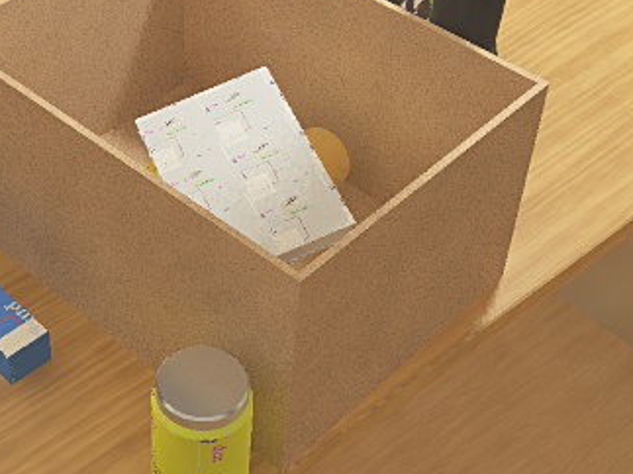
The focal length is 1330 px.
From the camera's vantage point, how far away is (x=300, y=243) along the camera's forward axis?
1.044 metres

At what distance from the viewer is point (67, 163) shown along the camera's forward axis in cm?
103.6

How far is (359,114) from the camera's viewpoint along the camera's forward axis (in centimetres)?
123.5

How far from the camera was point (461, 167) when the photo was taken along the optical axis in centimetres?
102.6

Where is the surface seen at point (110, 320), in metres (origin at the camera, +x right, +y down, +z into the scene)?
(-0.175, 0.072, 1.127)

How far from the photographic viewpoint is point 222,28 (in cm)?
130.0

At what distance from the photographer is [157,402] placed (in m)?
0.966

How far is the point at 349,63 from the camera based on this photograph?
47.53 inches

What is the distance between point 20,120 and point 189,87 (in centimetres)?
35.7

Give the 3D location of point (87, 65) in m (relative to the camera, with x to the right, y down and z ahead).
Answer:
(-0.217, -0.163, 1.245)

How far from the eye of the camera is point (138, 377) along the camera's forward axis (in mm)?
1115
